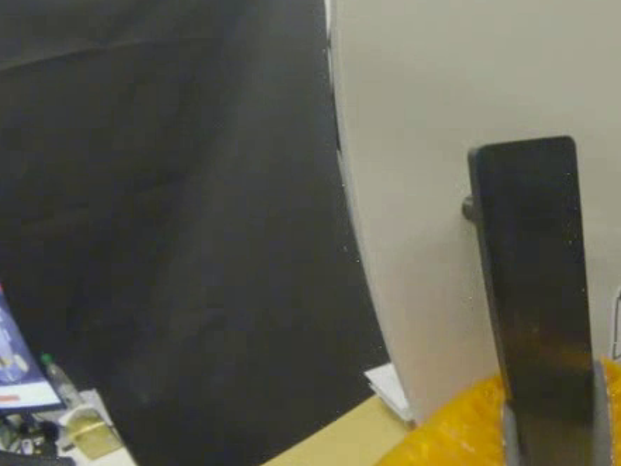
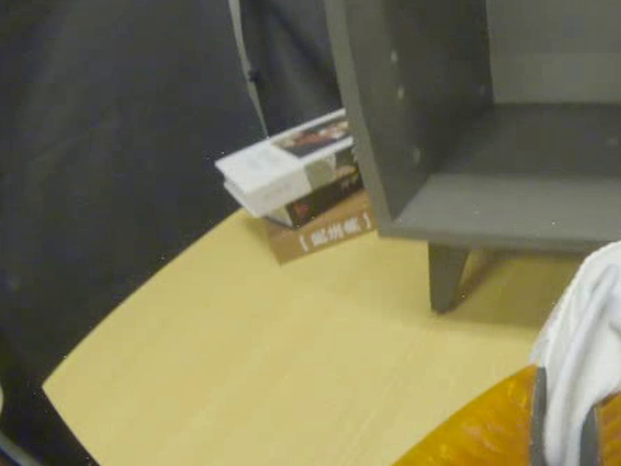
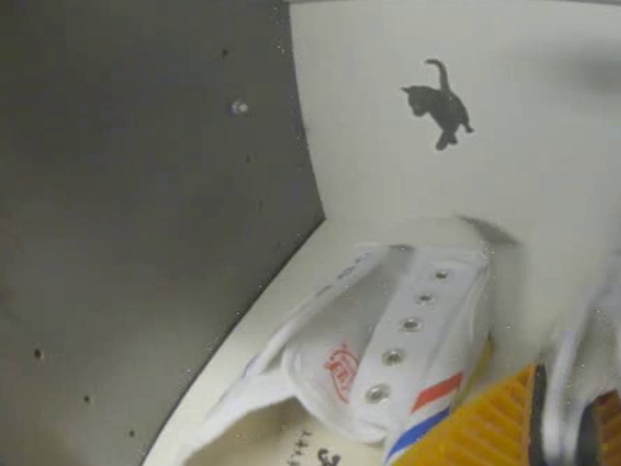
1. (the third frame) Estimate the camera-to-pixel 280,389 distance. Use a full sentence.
The range from the camera to pixel 280,389 is 15.7 cm.
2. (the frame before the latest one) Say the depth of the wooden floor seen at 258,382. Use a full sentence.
The wooden floor seen at 258,382 lies at roughly 42.5 cm from the camera.
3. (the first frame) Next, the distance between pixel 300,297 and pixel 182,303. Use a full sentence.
The distance from pixel 300,297 to pixel 182,303 is 32.9 cm.
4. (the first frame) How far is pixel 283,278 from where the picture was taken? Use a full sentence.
Along the camera's viewing axis, pixel 283,278 is 123.2 cm out.
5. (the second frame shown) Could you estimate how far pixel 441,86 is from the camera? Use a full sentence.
Seen from the camera, pixel 441,86 lies at a depth of 39.1 cm.
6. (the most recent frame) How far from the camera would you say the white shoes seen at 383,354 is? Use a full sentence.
The z-distance from the camera to the white shoes seen at 383,354 is 17.0 cm.
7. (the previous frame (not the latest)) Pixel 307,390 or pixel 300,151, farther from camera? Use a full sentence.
For pixel 307,390 versus pixel 300,151, the deeper object is pixel 300,151.
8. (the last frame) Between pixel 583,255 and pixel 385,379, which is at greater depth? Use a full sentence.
Between pixel 583,255 and pixel 385,379, the object deeper in the scene is pixel 583,255.
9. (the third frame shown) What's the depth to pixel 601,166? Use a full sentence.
The range from the camera to pixel 601,166 is 18.9 cm.
